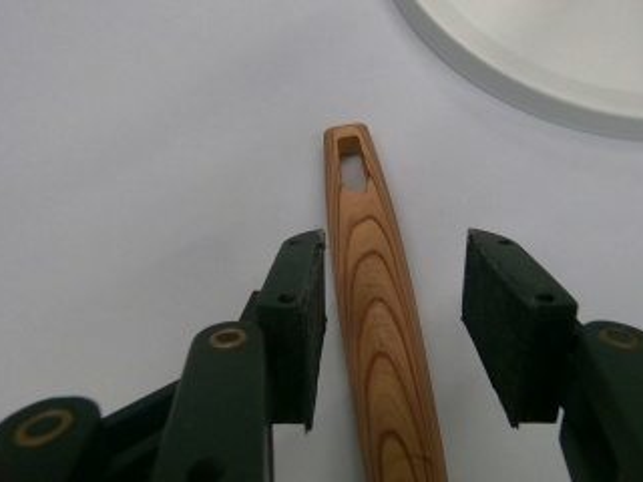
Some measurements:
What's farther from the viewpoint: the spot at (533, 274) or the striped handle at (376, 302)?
The striped handle at (376, 302)
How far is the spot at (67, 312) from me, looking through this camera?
14.8 centimeters
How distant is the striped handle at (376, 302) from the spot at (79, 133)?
12.8 centimeters
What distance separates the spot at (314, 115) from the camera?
16.5 centimeters
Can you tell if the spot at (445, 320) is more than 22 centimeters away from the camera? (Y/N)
N
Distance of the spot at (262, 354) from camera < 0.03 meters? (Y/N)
N
